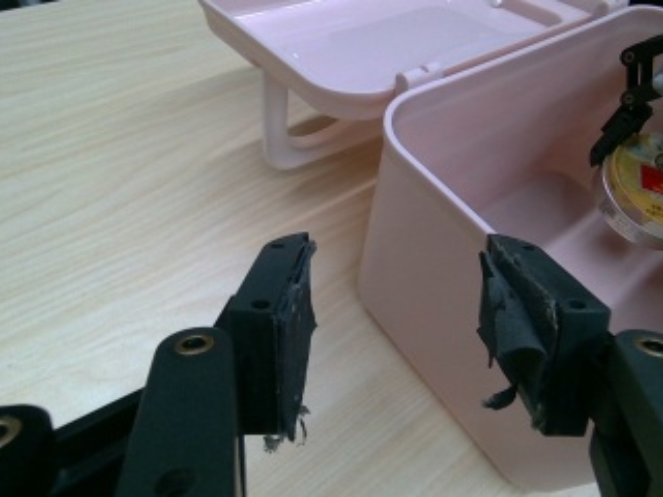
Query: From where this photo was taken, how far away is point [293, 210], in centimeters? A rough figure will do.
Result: 30
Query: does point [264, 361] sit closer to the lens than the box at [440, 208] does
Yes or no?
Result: Yes
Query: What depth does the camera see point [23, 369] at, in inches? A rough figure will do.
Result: 9
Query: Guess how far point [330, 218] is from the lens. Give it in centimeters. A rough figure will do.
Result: 30
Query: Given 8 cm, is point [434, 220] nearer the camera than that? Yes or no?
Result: No
